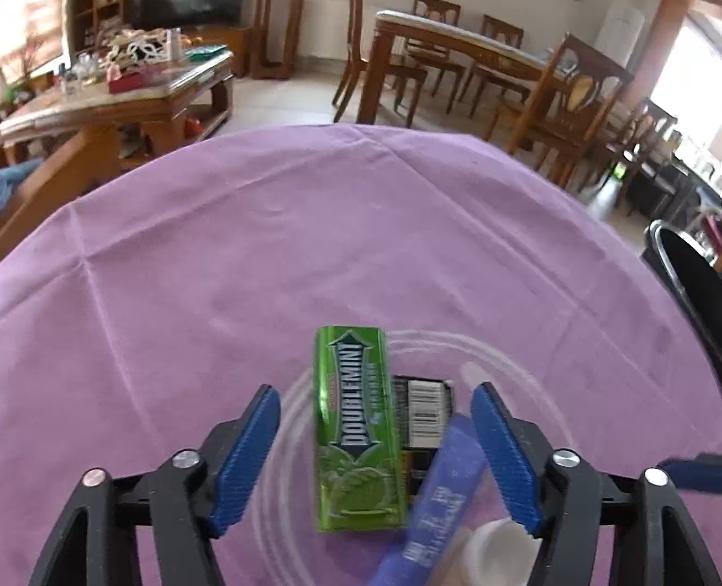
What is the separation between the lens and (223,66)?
144.0 cm

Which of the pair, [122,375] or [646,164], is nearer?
[122,375]

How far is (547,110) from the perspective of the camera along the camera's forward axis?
1346mm

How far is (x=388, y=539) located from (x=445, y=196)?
22.8cm

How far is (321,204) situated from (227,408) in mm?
141

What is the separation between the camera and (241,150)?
245 mm

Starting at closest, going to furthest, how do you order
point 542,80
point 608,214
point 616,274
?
point 616,274 → point 542,80 → point 608,214

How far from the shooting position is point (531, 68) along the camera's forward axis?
1.29m

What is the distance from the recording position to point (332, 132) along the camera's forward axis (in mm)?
284

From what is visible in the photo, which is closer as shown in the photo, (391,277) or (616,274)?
(391,277)

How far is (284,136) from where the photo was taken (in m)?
0.27

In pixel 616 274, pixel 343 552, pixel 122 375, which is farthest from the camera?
pixel 616 274

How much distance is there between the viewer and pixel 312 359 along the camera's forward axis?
0.482 ft

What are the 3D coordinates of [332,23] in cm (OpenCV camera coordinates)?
(-26.9, -237.8, 230.6)

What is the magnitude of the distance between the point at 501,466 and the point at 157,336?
149 mm

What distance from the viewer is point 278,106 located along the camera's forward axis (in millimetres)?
1988

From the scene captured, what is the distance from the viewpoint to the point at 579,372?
0.17 meters

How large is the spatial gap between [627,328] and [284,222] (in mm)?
257

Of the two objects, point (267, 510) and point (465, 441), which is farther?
point (465, 441)

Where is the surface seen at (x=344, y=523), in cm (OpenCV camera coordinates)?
(-0.6, 7.5, 9.3)

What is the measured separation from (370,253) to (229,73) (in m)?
2.00

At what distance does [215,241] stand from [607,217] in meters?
2.58

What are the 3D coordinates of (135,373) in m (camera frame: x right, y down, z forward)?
(-0.100, 0.034, 0.124)
